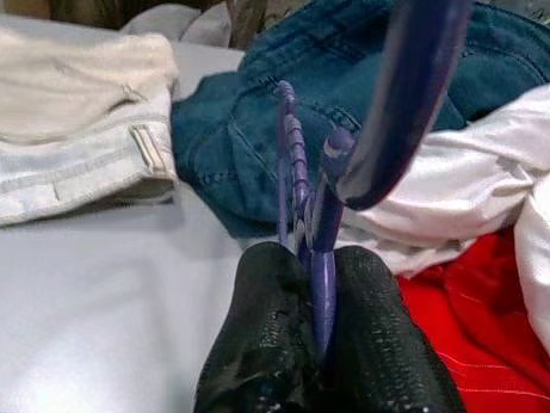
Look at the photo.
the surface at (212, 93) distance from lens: 513 mm
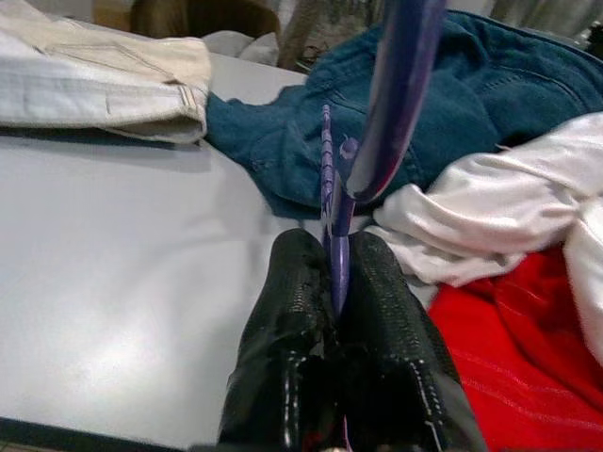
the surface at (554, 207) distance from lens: 226 mm
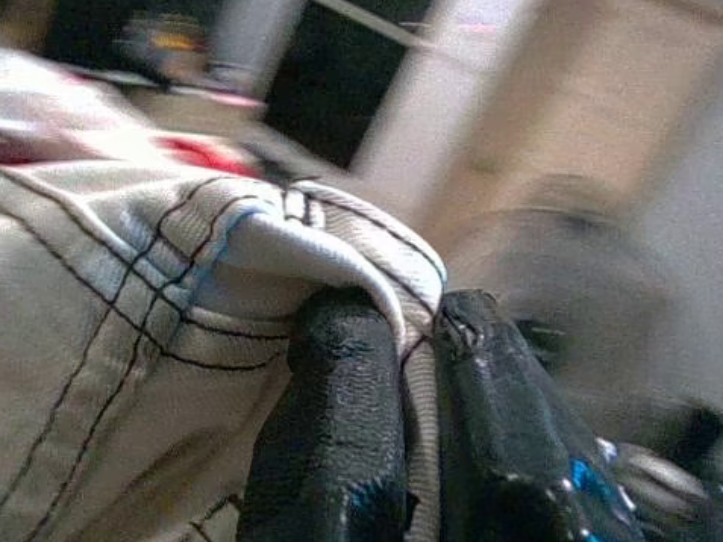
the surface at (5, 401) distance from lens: 88 mm
